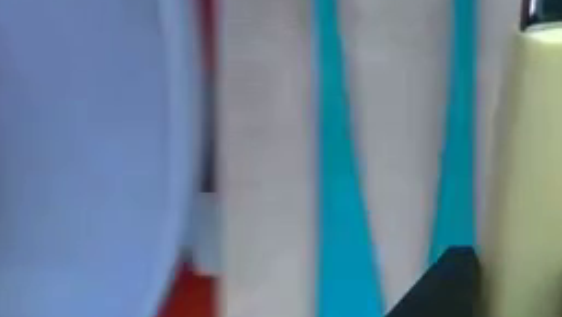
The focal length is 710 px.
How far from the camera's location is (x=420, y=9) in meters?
0.15

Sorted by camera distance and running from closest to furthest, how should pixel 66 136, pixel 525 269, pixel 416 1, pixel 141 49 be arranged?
1. pixel 525 269
2. pixel 416 1
3. pixel 141 49
4. pixel 66 136

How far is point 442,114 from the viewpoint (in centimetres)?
15.7

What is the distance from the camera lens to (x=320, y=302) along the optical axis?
0.617ft

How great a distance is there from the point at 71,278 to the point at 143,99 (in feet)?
0.21

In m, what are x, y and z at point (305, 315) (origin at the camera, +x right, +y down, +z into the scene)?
(0.007, 0.041, 0.191)

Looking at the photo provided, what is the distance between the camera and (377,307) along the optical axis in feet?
0.60

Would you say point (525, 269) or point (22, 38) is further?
point (22, 38)

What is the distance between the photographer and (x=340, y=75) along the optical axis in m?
0.17

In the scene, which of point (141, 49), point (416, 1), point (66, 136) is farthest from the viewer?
point (66, 136)

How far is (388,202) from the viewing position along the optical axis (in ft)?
0.56

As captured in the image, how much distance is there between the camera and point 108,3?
20.0 centimetres

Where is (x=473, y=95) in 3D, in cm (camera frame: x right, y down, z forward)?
(4.2, -1.4, 15.1)

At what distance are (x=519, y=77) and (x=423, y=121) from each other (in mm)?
69

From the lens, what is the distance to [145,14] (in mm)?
195

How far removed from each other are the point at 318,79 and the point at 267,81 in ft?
0.04

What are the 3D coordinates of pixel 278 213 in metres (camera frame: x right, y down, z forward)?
(0.000, 0.014, 0.182)

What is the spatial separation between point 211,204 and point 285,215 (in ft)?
0.07

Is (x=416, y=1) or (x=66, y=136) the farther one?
(x=66, y=136)

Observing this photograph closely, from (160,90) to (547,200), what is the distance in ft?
0.42

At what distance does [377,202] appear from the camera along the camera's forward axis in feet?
0.57

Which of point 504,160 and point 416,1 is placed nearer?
point 504,160

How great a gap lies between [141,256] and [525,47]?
0.15 metres
